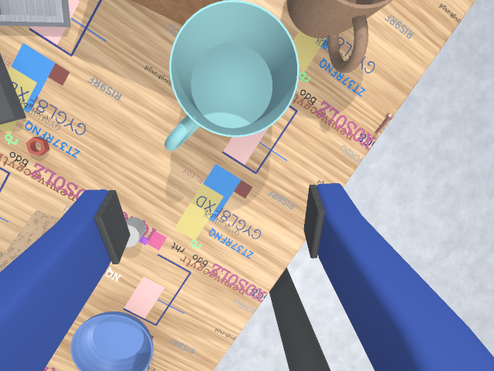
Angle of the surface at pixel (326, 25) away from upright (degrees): 3
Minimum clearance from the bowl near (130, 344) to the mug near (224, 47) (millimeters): 191
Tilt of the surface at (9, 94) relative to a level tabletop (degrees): 89
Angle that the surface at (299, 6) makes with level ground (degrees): 87
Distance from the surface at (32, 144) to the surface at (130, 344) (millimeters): 243
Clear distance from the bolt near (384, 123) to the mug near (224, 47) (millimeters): 114
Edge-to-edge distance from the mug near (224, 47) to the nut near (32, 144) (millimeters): 130
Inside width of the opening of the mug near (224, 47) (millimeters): 87
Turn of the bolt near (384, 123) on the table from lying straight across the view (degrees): 53
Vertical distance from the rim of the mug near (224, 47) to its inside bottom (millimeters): 94
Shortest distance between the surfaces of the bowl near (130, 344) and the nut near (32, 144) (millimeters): 175
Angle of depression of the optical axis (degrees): 78
